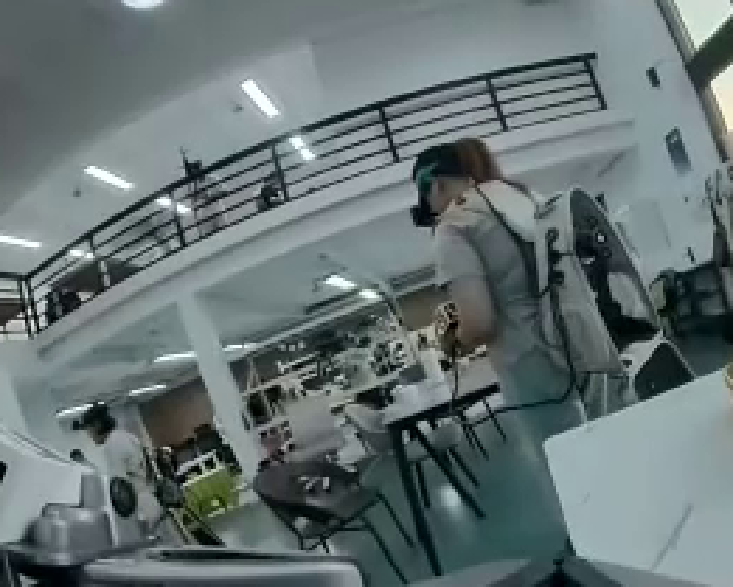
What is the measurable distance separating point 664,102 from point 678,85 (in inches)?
9.56

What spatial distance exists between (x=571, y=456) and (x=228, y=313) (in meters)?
5.456

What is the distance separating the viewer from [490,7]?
188.20 inches

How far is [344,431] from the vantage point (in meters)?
4.420

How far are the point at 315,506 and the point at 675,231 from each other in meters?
4.336

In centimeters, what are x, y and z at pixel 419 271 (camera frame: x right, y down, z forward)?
(65.1, -28.7, 548.4)

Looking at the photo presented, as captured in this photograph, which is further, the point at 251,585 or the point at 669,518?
the point at 669,518

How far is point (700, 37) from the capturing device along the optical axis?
298.4 centimetres

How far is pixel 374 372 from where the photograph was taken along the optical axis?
507.5cm

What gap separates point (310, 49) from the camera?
5103mm

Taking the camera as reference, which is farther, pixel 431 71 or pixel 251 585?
pixel 431 71

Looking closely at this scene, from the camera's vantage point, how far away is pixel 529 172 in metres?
4.664

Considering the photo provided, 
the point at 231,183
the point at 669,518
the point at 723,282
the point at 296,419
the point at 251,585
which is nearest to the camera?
the point at 251,585

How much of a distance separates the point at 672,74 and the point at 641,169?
1192mm

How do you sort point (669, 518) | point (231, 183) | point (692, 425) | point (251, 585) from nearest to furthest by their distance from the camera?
point (251, 585), point (669, 518), point (692, 425), point (231, 183)

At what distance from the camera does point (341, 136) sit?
16.860 feet

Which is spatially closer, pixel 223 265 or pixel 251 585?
pixel 251 585

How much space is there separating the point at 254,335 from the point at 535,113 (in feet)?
14.144

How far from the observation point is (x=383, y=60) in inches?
197.40

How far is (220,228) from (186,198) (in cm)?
70.3

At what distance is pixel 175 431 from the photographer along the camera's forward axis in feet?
19.074

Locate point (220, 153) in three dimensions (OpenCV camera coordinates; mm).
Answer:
(-1831, -1683, 5555)

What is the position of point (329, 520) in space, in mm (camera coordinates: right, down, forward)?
(-222, 992, 1846)
